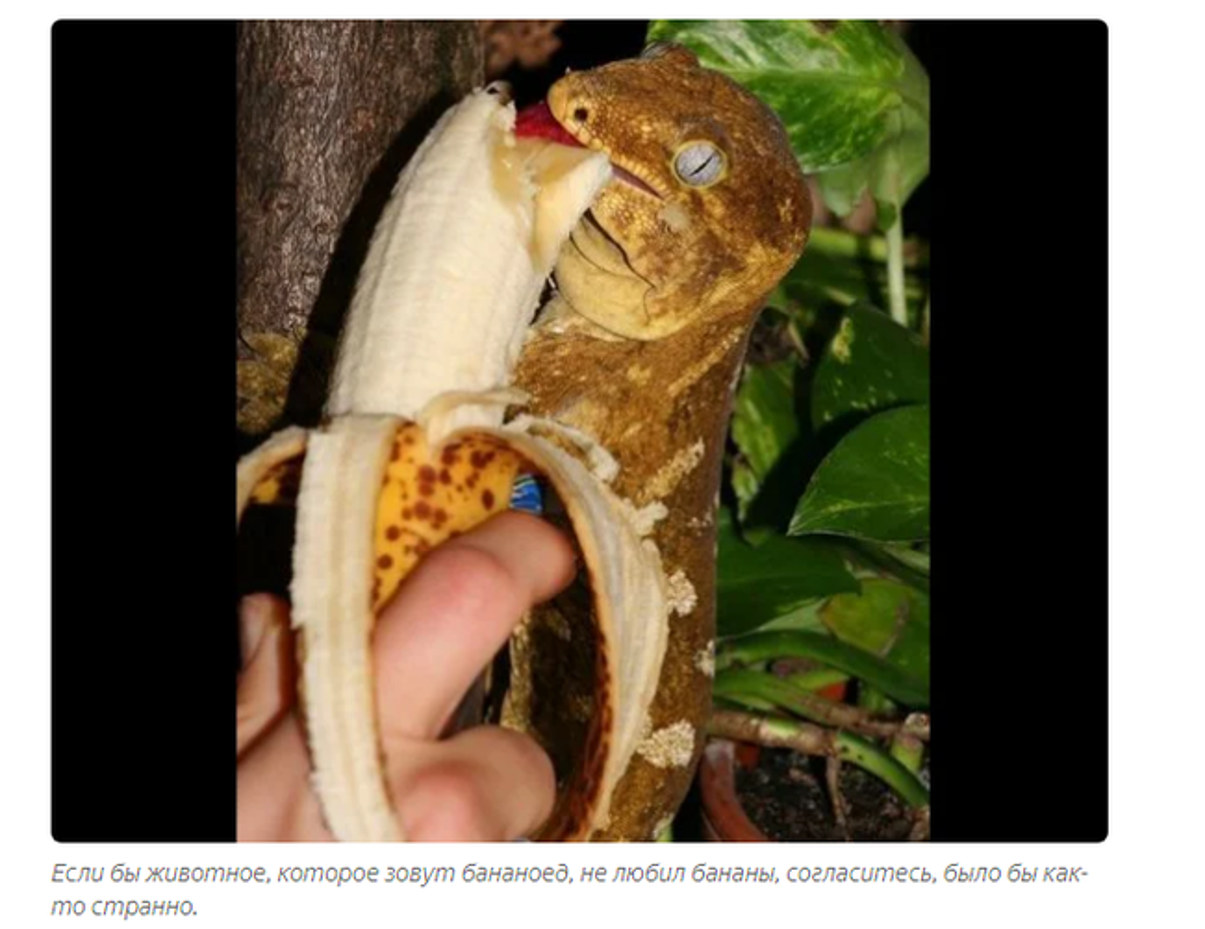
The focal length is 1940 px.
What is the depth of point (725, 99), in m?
0.457
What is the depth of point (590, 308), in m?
0.477
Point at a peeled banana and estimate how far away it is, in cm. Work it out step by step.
Location: (453, 453)
Edge pixels: (403, 837), (469, 97)
Apparent span = sqrt((469 - 403)**2 + (837 - 97)**2) = 743 px
Real span ~ 13.5 cm
Depth = focal length * real span / apparent span = 1940 * 13.5 / 743 = 35.2 cm
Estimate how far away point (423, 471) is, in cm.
35.1
